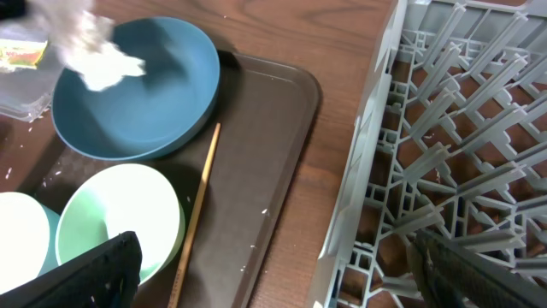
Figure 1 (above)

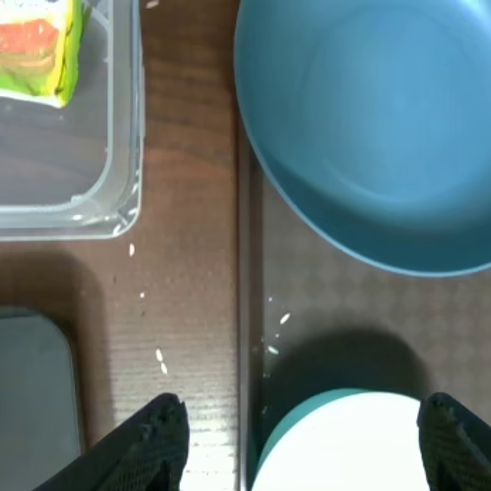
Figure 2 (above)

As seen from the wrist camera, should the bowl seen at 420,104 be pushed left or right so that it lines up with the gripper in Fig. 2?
left

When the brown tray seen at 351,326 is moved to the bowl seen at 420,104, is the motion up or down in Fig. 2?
up

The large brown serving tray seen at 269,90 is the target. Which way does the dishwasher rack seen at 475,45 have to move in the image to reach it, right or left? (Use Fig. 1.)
left

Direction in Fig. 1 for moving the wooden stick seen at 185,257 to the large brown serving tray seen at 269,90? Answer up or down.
up

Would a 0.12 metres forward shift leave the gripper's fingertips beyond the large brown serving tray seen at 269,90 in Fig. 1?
no

